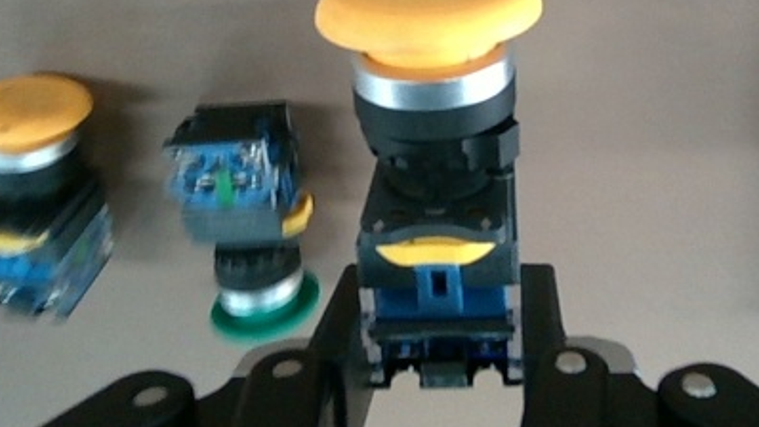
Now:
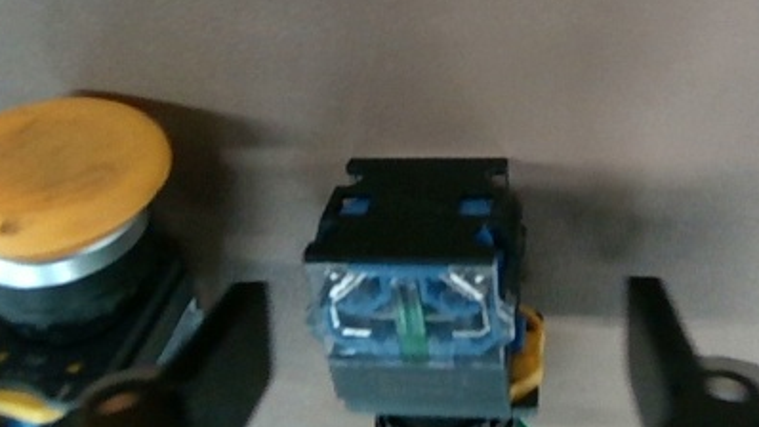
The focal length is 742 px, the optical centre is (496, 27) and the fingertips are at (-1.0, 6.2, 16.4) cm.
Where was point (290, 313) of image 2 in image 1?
[161, 192]
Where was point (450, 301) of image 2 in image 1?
[243, 166]
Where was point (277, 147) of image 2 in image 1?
[155, 102]
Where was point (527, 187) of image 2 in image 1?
[298, 117]
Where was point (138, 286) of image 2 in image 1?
[71, 180]
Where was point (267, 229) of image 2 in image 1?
[151, 156]
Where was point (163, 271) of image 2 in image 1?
[86, 179]
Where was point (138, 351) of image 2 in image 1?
[69, 221]
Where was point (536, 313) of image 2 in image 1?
[309, 194]
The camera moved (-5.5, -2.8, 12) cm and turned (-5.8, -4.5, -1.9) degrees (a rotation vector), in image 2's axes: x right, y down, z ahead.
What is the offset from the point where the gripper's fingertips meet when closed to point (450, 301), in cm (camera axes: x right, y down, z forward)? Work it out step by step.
Same point in image 1: (243, 166)
Lens distortion: small
Corrected for the turn = (243, 166) rotated by (5.8, 4.5, 1.9) degrees = (306, 80)
Parallax in y = 80 - 301 = -221 px
Pixels from centre = 80 - 27 = 53 px
Depth = (focal length × move down - pixels from centre × move ahead) / parallax = (742 × (-2.8) - 53 × 12) / (-221) = (-2077.6 - 636) / (-221) = -2713.6 / (-221) = 12.3 cm
Right of the camera = (x - centre x) × depth / focal length = (450 - 496) × 12.3 / 742 = -0.8 cm
Down from the camera = (y - centre y) × depth / focal length = (301 - 27) × 12.3 / 742 = 4.5 cm
Offset = (right, down, depth) - fingertips = (-0.8, 4.5, 12.3) - (-1.0, 6.2, 16.4) = (0.2, -1.7, -4.1) cm
Between the fingers? no
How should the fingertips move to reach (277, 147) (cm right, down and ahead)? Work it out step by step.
Same point in image 1: (155, 102)
Lens distortion: small
Corrected for the turn = (155, 102) rotated by (5.8, 4.5, 1.9) degrees = (224, 15)
Parallax in y = 15 - 147 = -132 px
Pixels from centre = 15 - 27 = -12 px
Depth = (focal length × move down - pixels from centre × move ahead) / parallax = (742 × (-2.8) - (-12) × 12) / (-132) = (-2077.6 - (-144)) / (-132) = -1933.6 / (-132) = 14.6 cm
Right of the camera = (x - centre x) × depth / focal length = (277 - 496) × 14.6 / 742 = -4.3 cm
Down from the camera = (y - centre y) × depth / focal length = (147 - 27) × 14.6 / 742 = 2.4 cm
Offset = (right, down, depth) - fingertips = (-4.3, 2.4, 14.6) - (-1.0, 6.2, 16.4) = (-3.3, -3.8, -1.8) cm
Between the fingers? no
